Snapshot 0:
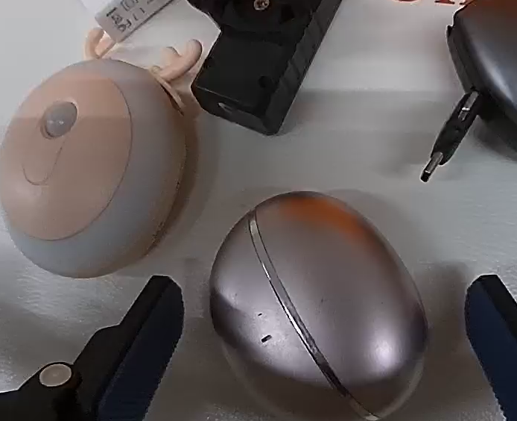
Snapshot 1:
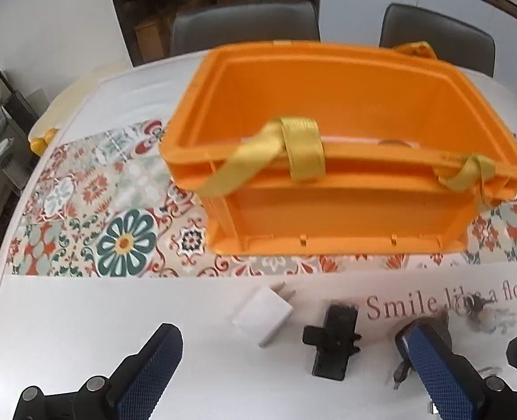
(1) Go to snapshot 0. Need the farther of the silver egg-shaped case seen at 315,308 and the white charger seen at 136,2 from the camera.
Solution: It would be the white charger.
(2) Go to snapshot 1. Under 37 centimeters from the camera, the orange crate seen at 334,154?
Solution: yes
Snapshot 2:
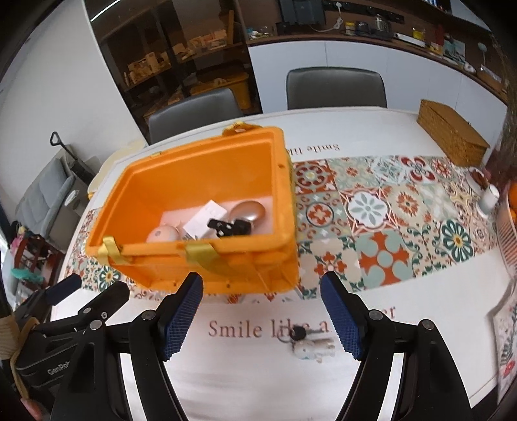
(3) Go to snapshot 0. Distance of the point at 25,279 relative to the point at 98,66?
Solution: Roughly 8.4 centimeters.
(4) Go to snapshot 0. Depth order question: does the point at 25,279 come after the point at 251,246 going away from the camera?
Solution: yes
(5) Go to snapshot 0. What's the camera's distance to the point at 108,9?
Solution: It's 15.2 centimeters away.
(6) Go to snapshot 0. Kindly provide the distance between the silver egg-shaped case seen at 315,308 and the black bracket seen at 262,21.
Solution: About 8.2 centimeters apart.
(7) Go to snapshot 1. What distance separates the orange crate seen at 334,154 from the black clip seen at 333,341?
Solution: ~14.8 centimeters
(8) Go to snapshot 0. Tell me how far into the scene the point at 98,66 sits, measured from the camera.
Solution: About 13.6 centimeters from the camera.
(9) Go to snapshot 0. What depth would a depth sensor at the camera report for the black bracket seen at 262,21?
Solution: Maybe 12.7 centimeters.
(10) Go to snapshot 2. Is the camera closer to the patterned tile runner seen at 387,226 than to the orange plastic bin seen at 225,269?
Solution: no
